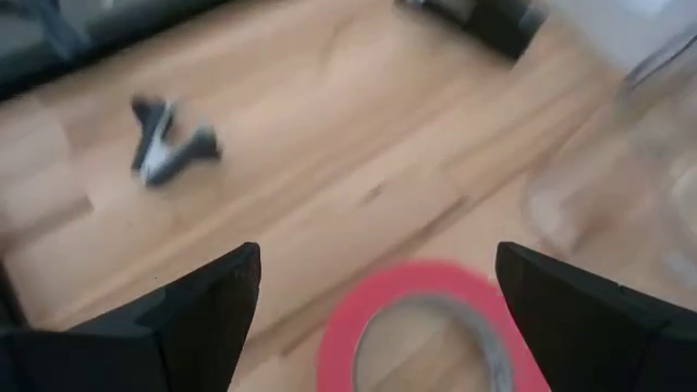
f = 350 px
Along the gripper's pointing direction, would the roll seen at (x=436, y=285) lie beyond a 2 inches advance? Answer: Yes
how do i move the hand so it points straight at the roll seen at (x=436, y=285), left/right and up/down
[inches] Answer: 1.6 inches to the right and 2.5 inches down
